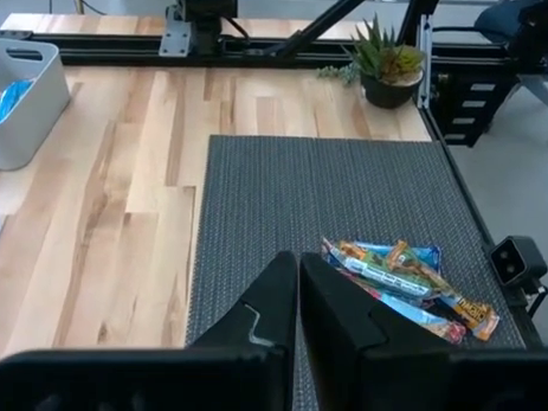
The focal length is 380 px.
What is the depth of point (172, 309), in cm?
41.2
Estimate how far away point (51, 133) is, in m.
0.567
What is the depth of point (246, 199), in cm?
50.9
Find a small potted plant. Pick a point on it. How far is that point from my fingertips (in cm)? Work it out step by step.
Where the fingertips would meet: at (297, 268), depth ≈ 11.0 cm
Small potted plant: at (386, 60), depth ≈ 59.2 cm
Forward = object depth - fingertip depth = 59.2 - 11.0 = 48.2 cm
Right of the fingertips ≈ 18.2 cm
Down from the fingertips ≈ -23.7 cm
Distance = sqrt(forward^2 + right^2 + down^2) = sqrt(48.2^2 + 18.2^2 + (-23.7)^2) = 56.7 cm
